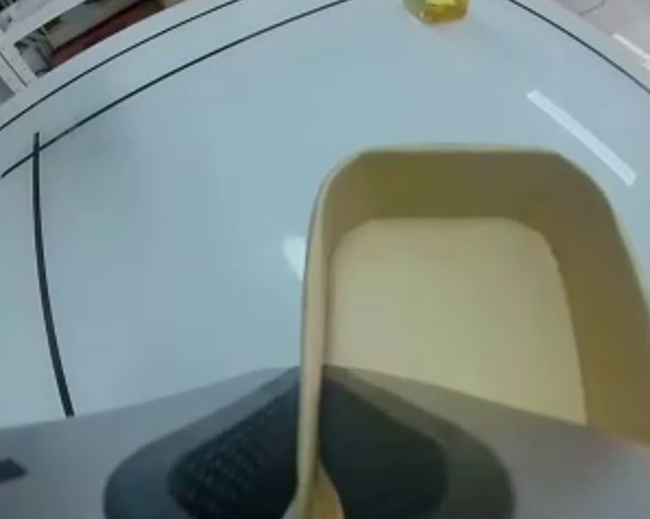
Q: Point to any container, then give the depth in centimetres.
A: column 494, row 288, 13.9 cm
